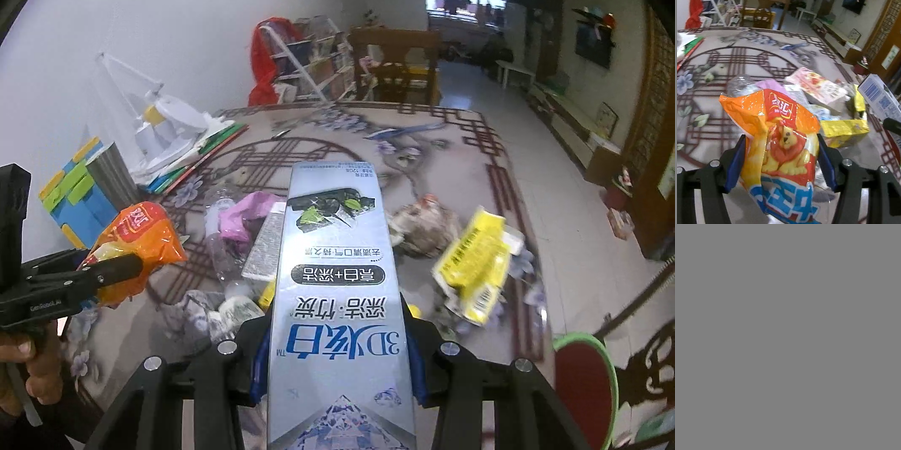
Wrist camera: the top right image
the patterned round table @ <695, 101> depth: 251 mm
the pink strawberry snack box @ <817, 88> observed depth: 318 mm
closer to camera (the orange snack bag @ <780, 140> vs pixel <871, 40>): The orange snack bag @ <780, 140>
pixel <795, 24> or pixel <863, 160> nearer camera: Pixel <863, 160>
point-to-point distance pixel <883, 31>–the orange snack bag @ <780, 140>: 2752 mm
